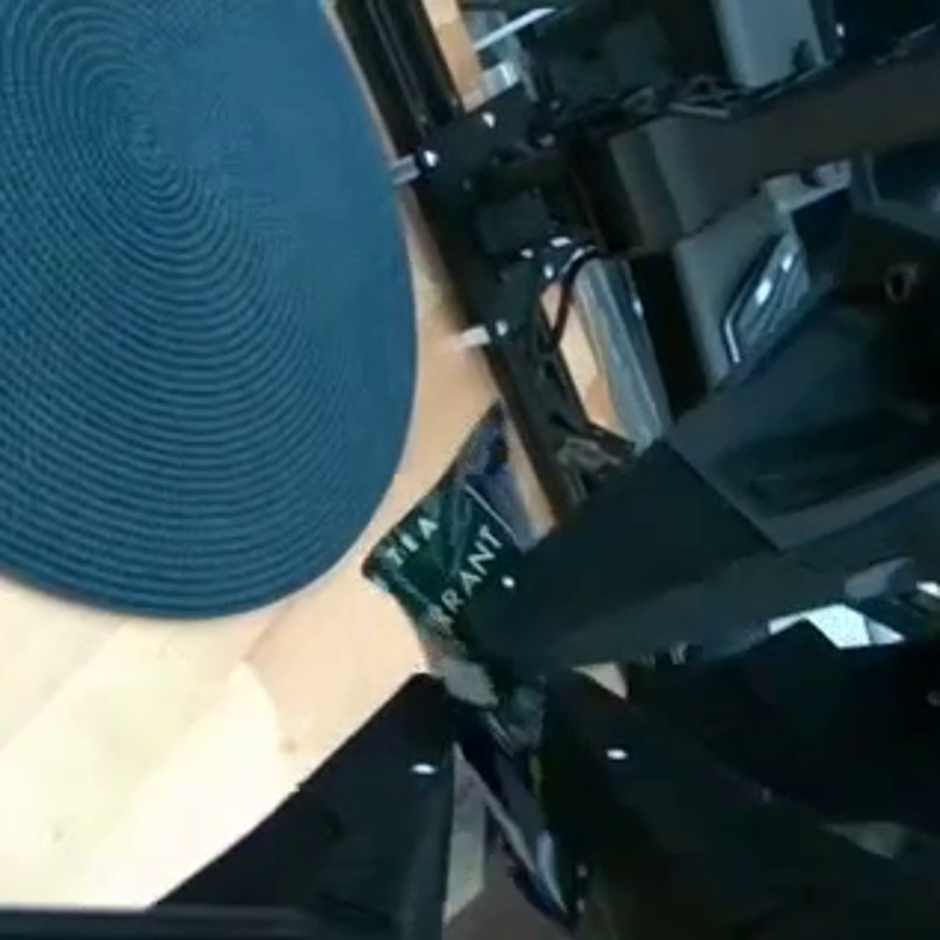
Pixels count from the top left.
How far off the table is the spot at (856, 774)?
23.6 centimetres
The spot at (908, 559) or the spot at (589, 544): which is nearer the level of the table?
the spot at (589, 544)
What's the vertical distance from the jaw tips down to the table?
20.8 centimetres
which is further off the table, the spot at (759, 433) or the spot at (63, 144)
the spot at (759, 433)
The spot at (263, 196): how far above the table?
0.0 centimetres
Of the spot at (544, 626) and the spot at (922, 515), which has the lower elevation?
the spot at (544, 626)
